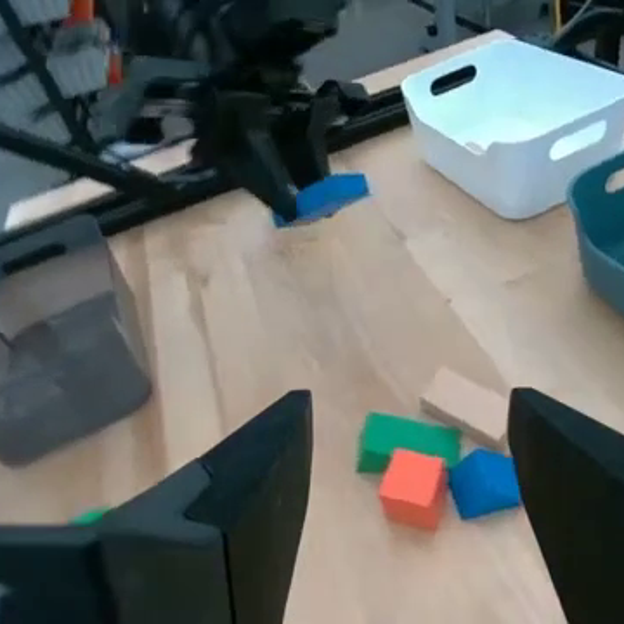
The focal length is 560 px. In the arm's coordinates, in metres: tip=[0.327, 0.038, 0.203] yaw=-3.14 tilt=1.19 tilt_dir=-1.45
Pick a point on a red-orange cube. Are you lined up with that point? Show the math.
Red-orange cube: at (415, 477)
Spot straight below the gripper: below the image
Offset right in the image ≈ -0.030 m
Offset up in the image ≈ 0.095 m
Image right, in the arm's axes = (cos(yaw), sin(yaw)) = (cos(-3.14), sin(-3.14)) = (-1.000, -0.002)
Image up, in the arm's axes = (-sin(yaw), cos(yaw)) = (0.002, -1.000)
Move = offset right × image right + offset up × image up = -0.030 × (-1.000, -0.002) + 0.095 × (0.002, -1.000) = (0.030, -0.095) m
New position = tip + move = (0.327, 0.038) + (0.030, -0.095) = (0.357, -0.057) m
Distance to move = √(0.030² + (-0.095)²) = 0.100 m
Lined up (within 0.02 m)? 0.100 ≥ 0.02, so no
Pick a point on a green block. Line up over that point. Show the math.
Green block: at (392, 432)
Spot straight below the gripper: below the image
Offset right in the image ≈ -0.044 m
Offset up in the image ≈ 0.133 m
Image right, in the arm's axes = (cos(yaw), sin(yaw)) = (cos(-3.14), sin(-3.14)) = (-1.000, -0.002)
Image up, in the arm's axes = (-sin(yaw), cos(yaw)) = (0.002, -1.000)
Move = offset right × image right + offset up × image up = -0.044 × (-1.000, -0.002) + 0.133 × (0.002, -1.000) = (0.044, -0.133) m
New position = tip + move = (0.327, 0.038) + (0.044, -0.133) = (0.371, -0.095) m
Distance to move = √(0.044² + (-0.133)²) = 0.140 m
Lined up already (within 0.02 m)? 0.140 ≥ 0.02, so no
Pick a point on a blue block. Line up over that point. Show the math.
Blue block: at (481, 477)
Spot straight below the gripper: below the image
Offset right in the image ≈ 0.004 m
Offset up in the image ≈ 0.096 m
Image right, in the arm's axes = (cos(yaw), sin(yaw)) = (cos(-3.14), sin(-3.14)) = (-1.000, -0.002)
Image up, in the arm's axes = (-sin(yaw), cos(yaw)) = (0.002, -1.000)
Move = offset right × image right + offset up × image up = 0.004 × (-1.000, -0.002) + 0.096 × (0.002, -1.000) = (-0.004, -0.096) m
New position = tip + move = (0.327, 0.038) + (-0.004, -0.096) = (0.323, -0.058) m
Distance to move = √((-0.004)² + (-0.096)²) = 0.096 m
Lined up already (within 0.02 m)? 0.096 ≥ 0.02, so no
